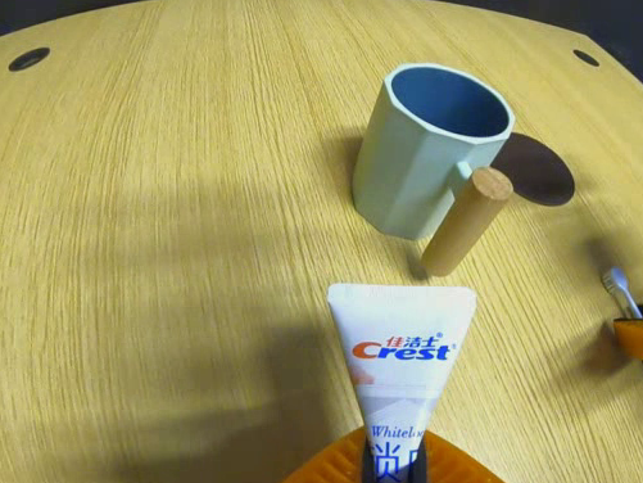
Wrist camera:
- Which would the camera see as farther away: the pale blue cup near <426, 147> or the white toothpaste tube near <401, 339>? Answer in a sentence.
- That would be the pale blue cup.
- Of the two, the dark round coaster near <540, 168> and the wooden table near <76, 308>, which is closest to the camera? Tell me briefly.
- Looks like the wooden table.
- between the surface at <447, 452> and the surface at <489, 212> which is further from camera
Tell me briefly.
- The surface at <489, 212>.
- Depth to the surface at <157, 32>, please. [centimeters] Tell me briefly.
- Looks like 40.4 cm.
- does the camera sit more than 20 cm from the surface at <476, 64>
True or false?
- true
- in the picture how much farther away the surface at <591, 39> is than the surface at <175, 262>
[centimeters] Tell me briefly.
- Roughly 39.6 cm farther from the camera.
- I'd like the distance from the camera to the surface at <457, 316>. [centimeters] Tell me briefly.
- About 11.3 cm from the camera.
